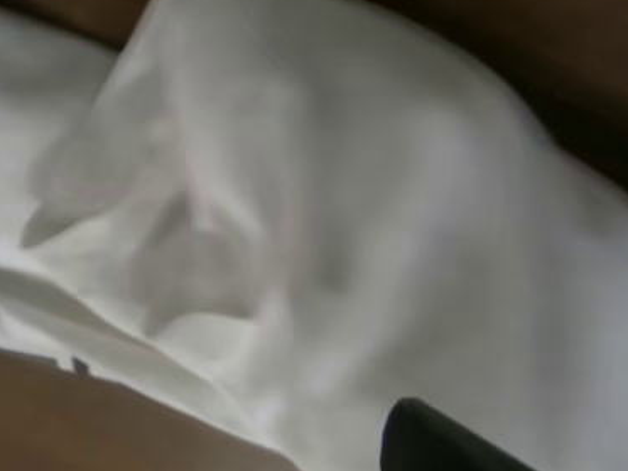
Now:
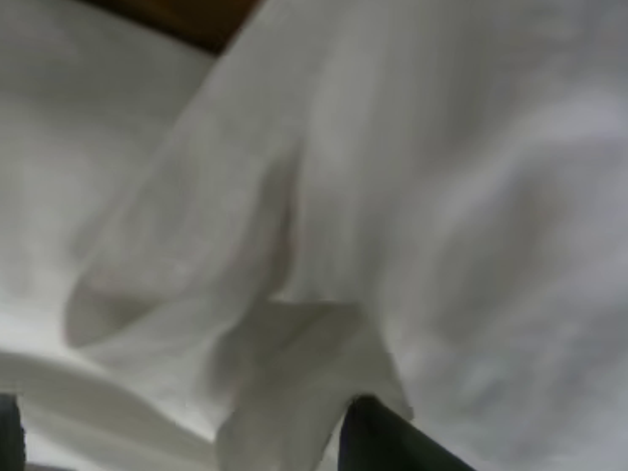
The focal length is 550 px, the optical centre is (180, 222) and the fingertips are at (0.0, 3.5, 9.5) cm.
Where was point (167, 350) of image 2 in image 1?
[86, 257]
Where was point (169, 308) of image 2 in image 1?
[87, 224]
